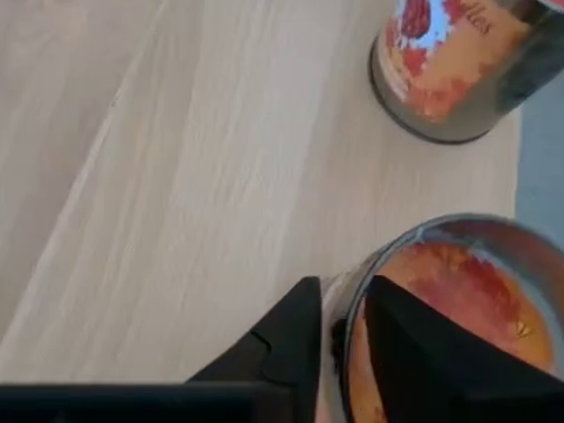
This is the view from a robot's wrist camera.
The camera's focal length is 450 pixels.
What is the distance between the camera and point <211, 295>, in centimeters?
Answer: Roughly 16.0 centimetres.
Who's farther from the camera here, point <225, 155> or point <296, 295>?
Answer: Point <225, 155>.
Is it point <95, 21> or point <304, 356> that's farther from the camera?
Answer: Point <95, 21>.
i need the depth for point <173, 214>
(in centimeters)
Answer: Roughly 16.6 centimetres.
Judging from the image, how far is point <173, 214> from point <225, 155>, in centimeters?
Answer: Roughly 3.1 centimetres.
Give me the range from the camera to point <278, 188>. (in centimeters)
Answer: Roughly 17.6 centimetres.
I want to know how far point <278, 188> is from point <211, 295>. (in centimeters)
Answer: Roughly 4.8 centimetres.
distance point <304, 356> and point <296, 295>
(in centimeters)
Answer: Roughly 2.7 centimetres.
